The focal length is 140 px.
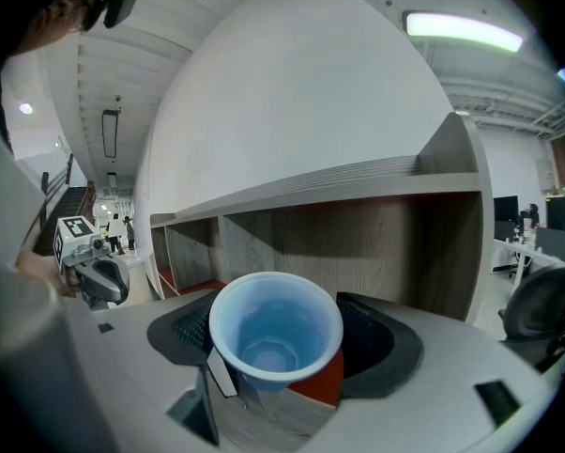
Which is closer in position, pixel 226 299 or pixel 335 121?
pixel 226 299

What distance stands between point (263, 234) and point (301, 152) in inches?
6.68

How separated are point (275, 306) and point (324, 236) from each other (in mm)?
172

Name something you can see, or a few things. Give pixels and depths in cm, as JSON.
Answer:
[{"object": "cup", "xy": [276, 327], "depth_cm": 9.8}]

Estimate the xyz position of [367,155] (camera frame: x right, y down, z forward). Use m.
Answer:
(0.135, -0.113, 0.192)

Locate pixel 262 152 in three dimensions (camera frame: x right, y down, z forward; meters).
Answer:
(-0.046, -0.168, 0.300)

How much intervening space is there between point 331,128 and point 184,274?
0.537 m

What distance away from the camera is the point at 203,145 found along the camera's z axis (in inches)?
17.38

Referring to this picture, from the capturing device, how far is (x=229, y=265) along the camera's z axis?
0.180 meters

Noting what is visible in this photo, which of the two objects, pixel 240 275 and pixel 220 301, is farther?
pixel 240 275

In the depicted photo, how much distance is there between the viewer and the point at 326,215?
0.778ft

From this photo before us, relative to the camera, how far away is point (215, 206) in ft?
1.293

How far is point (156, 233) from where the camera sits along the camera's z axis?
530mm

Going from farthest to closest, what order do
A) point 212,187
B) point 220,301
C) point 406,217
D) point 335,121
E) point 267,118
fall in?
point 212,187 → point 267,118 → point 335,121 → point 406,217 → point 220,301

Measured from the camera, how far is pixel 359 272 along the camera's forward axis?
8.43 inches

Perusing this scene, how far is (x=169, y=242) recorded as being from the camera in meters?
0.350

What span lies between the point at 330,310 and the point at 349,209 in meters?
0.180

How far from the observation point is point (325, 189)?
0.352 ft
